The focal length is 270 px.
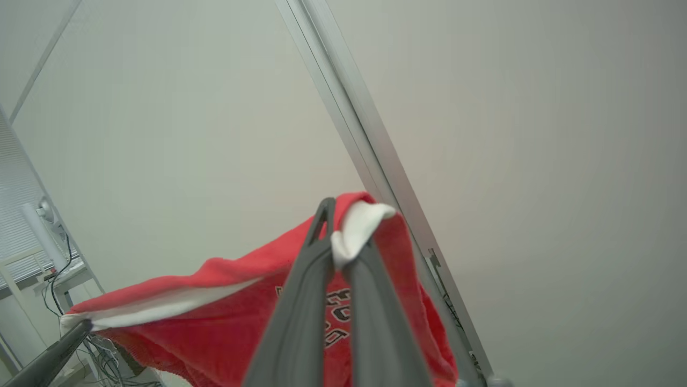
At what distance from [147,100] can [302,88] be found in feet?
1.175

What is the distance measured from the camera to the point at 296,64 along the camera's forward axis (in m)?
0.404

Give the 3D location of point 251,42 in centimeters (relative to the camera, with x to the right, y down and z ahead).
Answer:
(-14.5, -23.9, 41.7)

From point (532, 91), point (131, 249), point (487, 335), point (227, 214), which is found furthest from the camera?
point (131, 249)

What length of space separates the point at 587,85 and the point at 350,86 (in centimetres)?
29.0

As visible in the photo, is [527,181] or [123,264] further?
[123,264]

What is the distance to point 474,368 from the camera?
45.4 cm

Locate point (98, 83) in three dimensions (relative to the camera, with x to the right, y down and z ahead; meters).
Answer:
(-0.545, -0.241, 0.563)

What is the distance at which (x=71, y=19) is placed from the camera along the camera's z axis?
53.5 centimetres

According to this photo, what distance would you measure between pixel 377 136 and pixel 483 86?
151mm

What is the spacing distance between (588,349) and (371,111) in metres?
0.485

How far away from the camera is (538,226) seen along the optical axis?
351 millimetres

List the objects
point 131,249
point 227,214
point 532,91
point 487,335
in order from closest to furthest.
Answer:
point 532,91 < point 487,335 < point 227,214 < point 131,249

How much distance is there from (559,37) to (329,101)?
0.295m

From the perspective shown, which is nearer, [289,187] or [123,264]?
[289,187]

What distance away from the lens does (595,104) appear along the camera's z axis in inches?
11.44

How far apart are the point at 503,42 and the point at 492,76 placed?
0.126ft

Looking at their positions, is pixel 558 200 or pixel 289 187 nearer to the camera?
pixel 558 200

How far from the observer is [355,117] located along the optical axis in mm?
402

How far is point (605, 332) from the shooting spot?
1.171ft

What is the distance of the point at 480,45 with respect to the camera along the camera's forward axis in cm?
31.4

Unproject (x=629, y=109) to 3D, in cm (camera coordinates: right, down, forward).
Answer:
(32.9, -9.3, 28.0)

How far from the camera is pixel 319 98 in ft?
1.342
